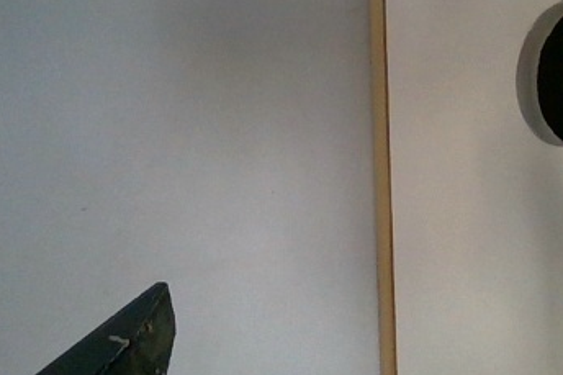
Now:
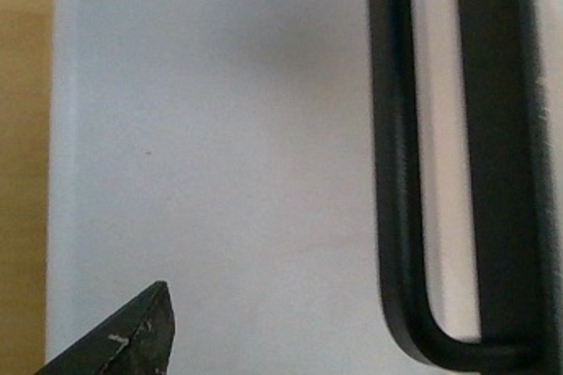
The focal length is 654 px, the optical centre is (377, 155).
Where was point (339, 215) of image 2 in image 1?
[208, 236]
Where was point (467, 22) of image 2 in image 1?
moved
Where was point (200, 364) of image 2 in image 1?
out of view
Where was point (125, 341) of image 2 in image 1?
on the gripper
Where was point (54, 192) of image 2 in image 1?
out of view
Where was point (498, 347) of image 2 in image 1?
moved
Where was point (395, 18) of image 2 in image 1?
moved
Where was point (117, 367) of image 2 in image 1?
on the gripper
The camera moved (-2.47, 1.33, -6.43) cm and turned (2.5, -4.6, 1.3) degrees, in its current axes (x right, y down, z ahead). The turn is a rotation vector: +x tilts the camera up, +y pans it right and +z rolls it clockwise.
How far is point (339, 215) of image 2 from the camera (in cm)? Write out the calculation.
In image 1: (208, 236)
Lens distortion: small
Corrected for the turn = (208, 236) rotated by (-2.5, 4.6, -1.3) degrees = (264, 267)
Shift in x = 264 - 339 = -75 px
Pixels from centre = 264 - 377 = -113 px
Depth = (focal length × move right - pixels from centre × move ahead) / shift = (654 × (-2.47) - (-113) × (-6.43)) / (-75) = (-1615.38 - 726.59) / (-75) = -2341.97 / (-75) = 31.2 cm
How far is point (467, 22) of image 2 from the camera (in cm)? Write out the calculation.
In image 1: it moved, so can't triangulate
Estimated depth ≈ 16.9 cm
